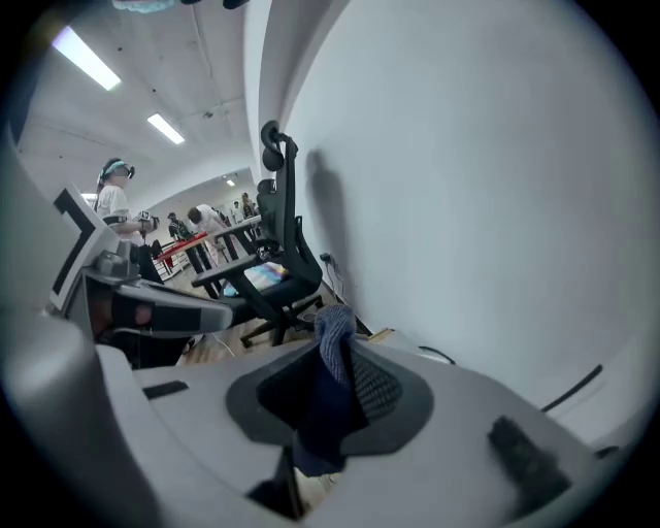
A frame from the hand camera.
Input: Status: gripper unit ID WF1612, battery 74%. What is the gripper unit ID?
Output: It is WF1612.
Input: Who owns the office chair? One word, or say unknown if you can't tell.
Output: Unknown
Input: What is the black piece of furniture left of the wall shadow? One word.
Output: Chair
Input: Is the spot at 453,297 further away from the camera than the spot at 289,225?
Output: No
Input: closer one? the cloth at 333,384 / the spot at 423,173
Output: The cloth at 333,384
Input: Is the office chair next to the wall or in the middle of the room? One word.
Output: Wall
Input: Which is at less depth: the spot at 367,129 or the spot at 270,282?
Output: The spot at 367,129
